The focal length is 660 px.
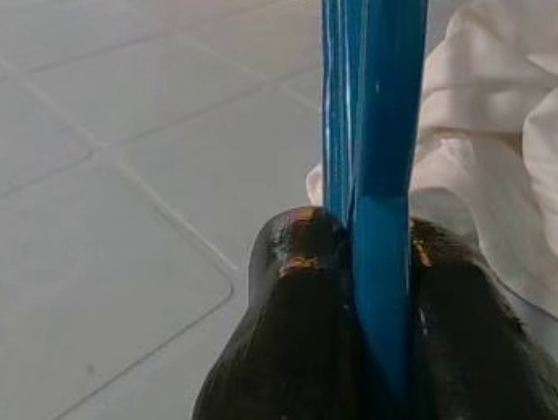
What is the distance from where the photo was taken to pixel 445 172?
0.218 m

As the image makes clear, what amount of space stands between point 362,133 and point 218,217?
201mm

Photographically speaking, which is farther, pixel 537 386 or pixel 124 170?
pixel 124 170

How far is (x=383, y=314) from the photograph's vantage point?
0.230 feet

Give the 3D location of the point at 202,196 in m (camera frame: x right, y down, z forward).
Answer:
(-0.032, -0.006, 0.285)

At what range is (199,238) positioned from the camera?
0.849 ft

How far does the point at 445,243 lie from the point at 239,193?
21.2 centimetres

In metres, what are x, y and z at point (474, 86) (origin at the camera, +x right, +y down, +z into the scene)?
(0.071, -0.045, 0.234)

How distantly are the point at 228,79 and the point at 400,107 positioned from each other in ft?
1.079

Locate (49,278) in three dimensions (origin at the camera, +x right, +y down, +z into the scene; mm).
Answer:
(-81, 24, 239)

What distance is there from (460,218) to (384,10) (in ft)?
0.510

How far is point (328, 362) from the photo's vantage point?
2.54 inches

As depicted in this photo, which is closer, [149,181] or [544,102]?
[544,102]

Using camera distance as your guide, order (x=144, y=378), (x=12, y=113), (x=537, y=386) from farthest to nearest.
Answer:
(x=12, y=113) > (x=144, y=378) > (x=537, y=386)

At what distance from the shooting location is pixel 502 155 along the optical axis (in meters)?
0.229

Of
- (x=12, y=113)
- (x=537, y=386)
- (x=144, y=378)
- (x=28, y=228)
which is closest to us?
(x=537, y=386)

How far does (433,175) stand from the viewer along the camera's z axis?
8.60 inches

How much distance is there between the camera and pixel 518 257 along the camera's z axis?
207 mm

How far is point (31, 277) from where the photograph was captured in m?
0.239

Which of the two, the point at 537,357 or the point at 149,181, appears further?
the point at 149,181

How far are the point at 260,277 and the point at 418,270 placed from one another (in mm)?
19

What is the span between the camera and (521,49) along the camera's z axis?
0.246m
